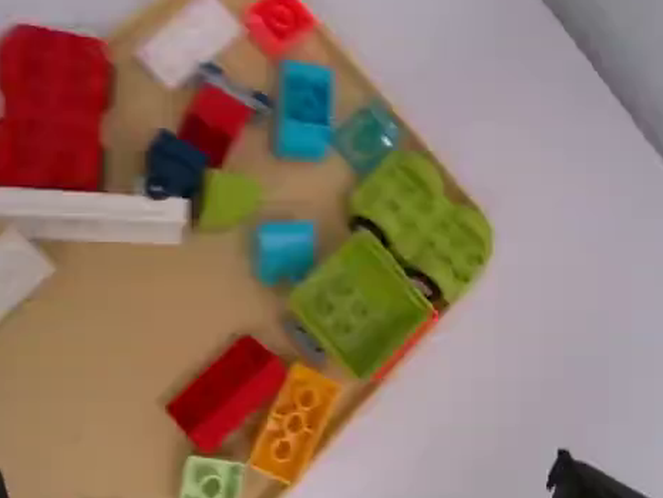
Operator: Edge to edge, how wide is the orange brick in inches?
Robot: 1.4 inches
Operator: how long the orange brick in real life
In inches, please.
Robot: 2.6 inches
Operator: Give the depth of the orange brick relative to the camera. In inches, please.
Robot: 12.7 inches
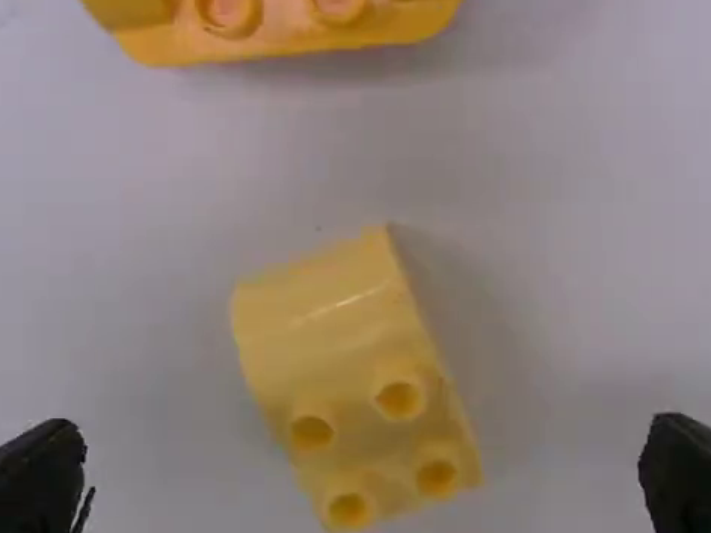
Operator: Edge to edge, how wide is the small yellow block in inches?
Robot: 1.2 inches
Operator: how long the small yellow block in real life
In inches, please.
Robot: 1.9 inches
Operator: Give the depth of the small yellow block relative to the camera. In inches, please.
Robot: 3.8 inches
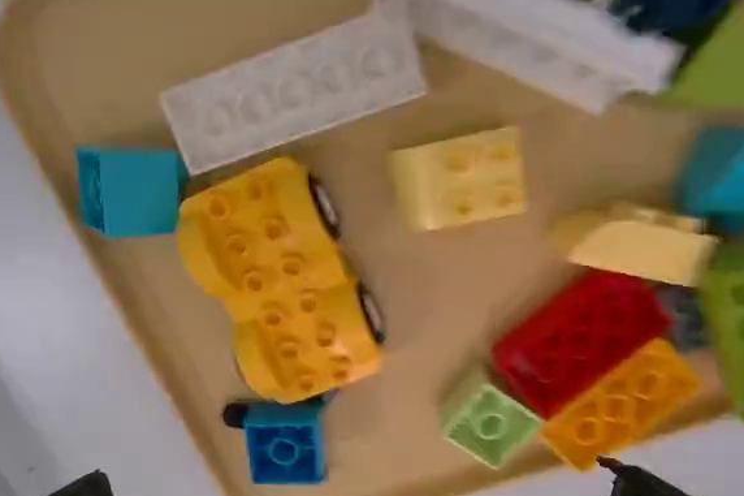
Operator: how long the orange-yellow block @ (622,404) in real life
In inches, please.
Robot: 2.6 inches
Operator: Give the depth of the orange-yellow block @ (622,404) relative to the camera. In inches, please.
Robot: 8.4 inches
